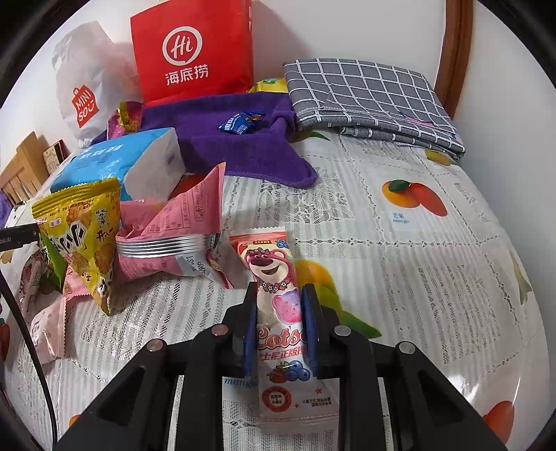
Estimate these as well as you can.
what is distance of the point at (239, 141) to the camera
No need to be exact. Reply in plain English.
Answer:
Its depth is about 18 cm.
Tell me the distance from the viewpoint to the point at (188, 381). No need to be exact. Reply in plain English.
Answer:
Approximately 5 cm.
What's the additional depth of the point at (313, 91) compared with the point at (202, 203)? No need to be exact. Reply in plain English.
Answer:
17 cm behind.
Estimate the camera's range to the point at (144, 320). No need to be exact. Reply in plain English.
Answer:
11 cm or so.
